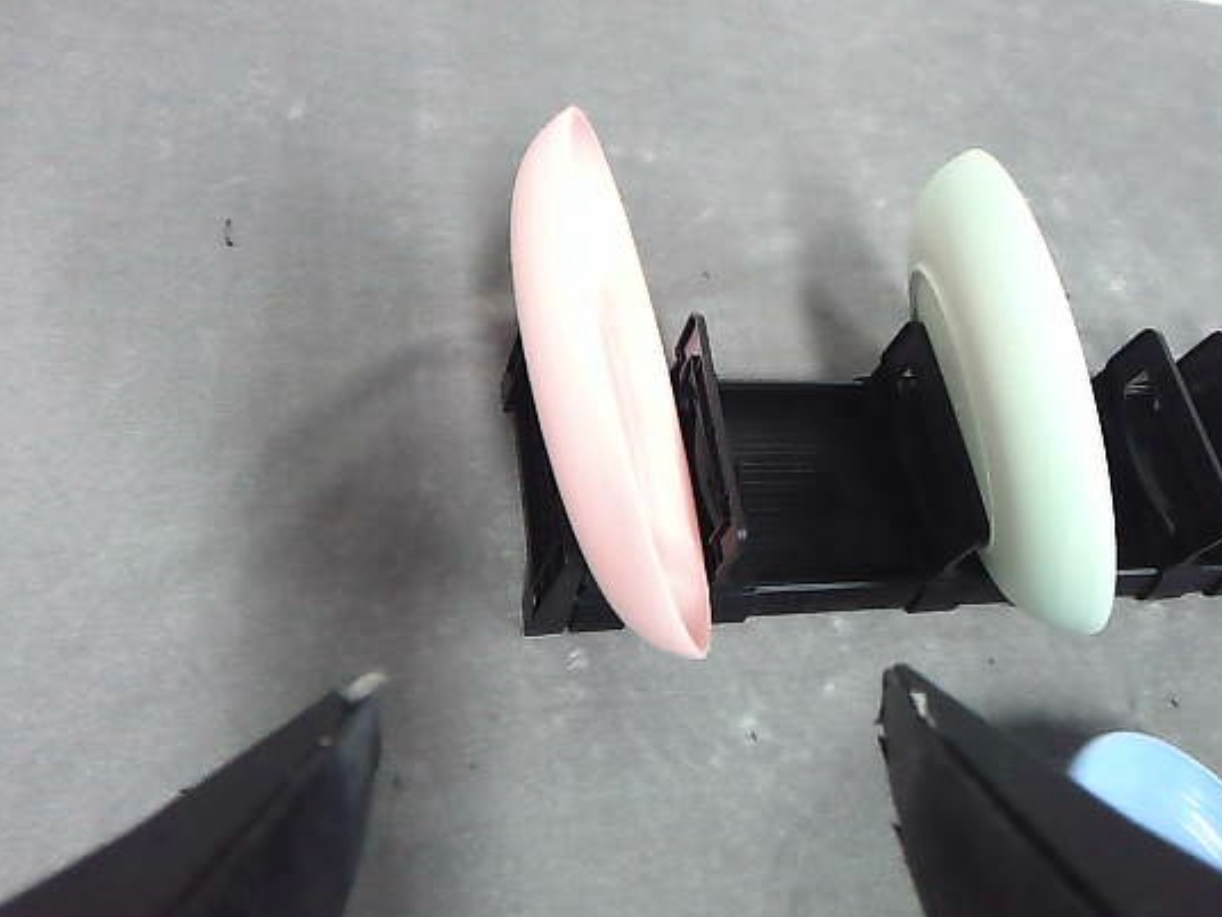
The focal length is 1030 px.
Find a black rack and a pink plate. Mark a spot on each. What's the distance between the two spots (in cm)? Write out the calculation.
Black rack: pixel (835, 489), depth ≈ 49.2 cm
Pink plate: pixel (587, 322), depth ≈ 28.8 cm
Gap in the image plane ≈ 12.1 cm
Depth gap = 49.2 - 28.8 = 20.4 cm
Straight-line distance = √(gap in the image plane² + depth gap²) = √(12.1² + 20.4²) = 23.7 cm
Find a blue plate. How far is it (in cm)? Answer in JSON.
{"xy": [1166, 790], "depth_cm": 44.7}
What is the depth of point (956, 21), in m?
0.705
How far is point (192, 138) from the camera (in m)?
0.500
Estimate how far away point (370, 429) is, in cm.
45.2
